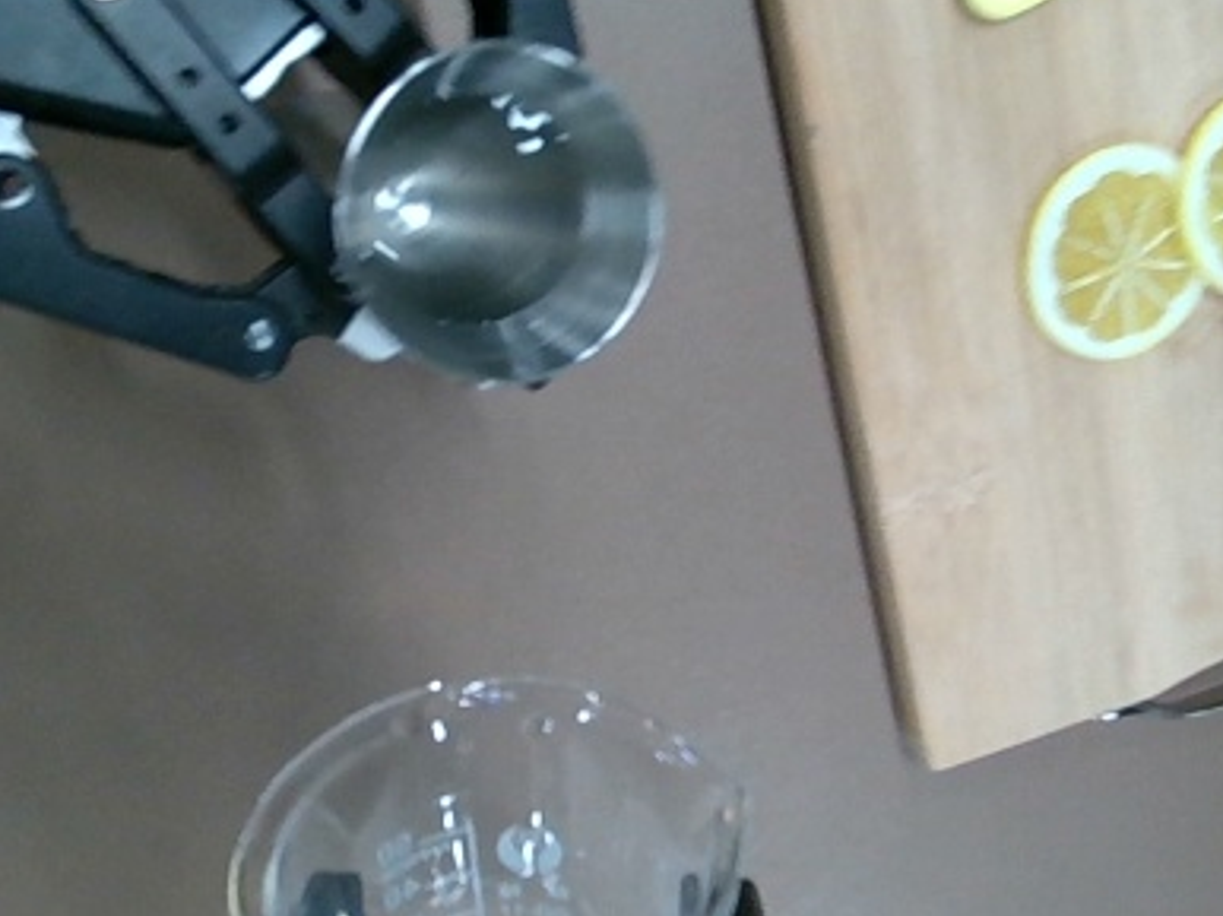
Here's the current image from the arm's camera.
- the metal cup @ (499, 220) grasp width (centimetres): 5.0
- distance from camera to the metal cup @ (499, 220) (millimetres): 187
